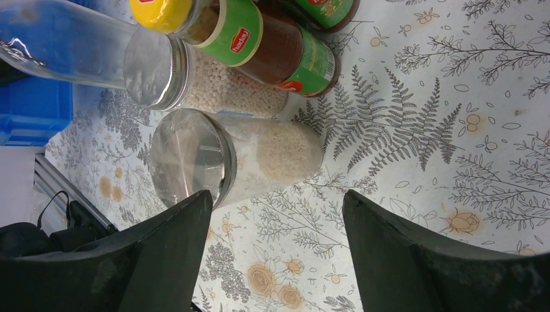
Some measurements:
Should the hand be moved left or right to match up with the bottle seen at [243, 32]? left
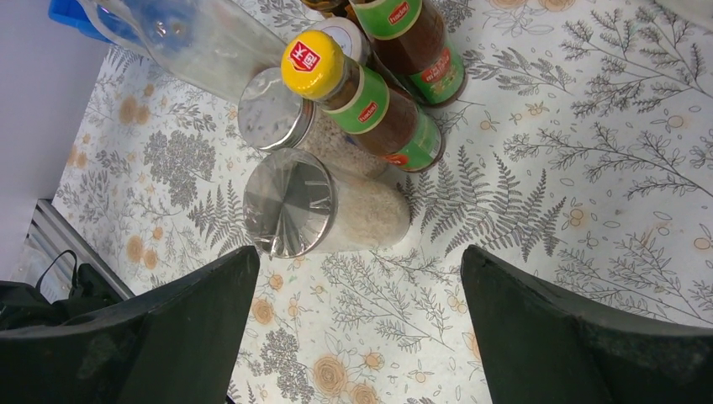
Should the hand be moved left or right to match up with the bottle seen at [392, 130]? right
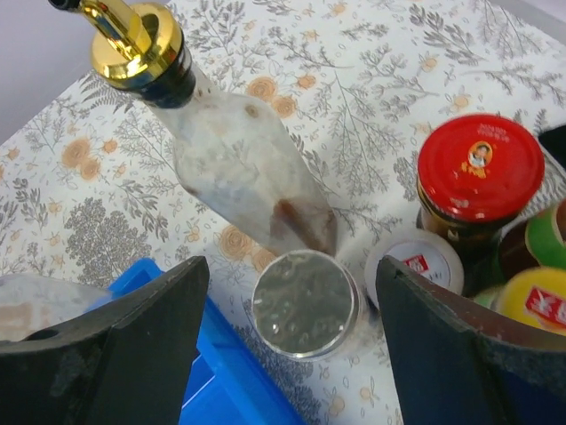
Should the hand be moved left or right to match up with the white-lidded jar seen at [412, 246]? right
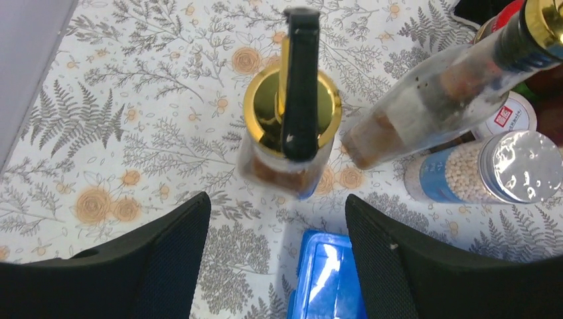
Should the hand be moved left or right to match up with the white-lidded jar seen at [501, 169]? right
